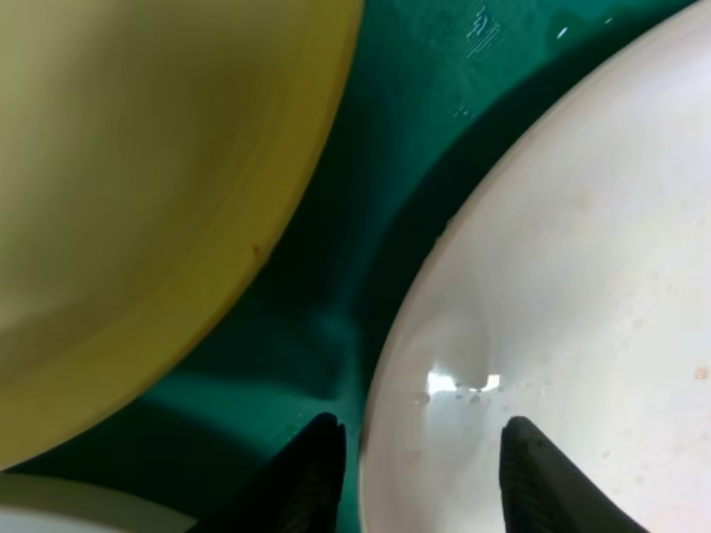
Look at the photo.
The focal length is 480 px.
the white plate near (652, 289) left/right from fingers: right by 5.4 cm
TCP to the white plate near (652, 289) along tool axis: 2.6 cm
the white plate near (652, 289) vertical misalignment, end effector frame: up by 1.9 cm
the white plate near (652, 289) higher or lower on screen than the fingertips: higher
